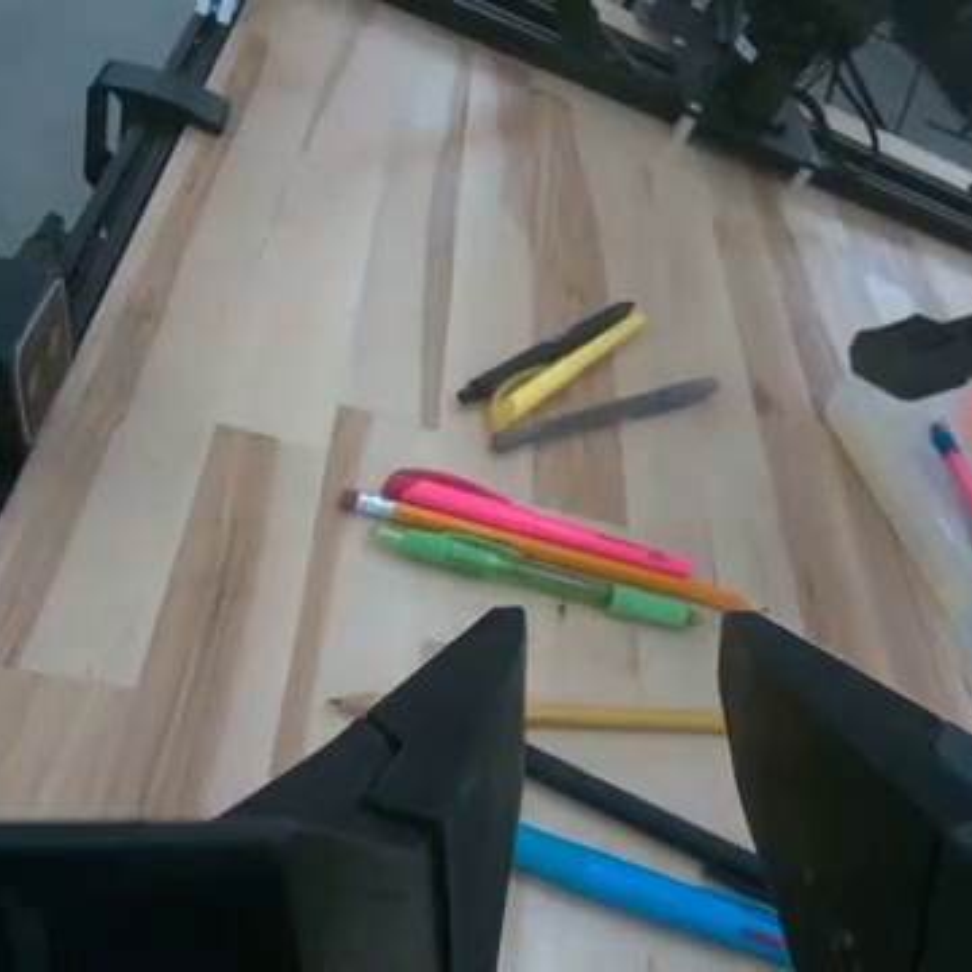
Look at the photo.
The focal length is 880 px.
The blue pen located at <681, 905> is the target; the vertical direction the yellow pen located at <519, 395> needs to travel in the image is down.
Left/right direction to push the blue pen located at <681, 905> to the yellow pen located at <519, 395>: left.
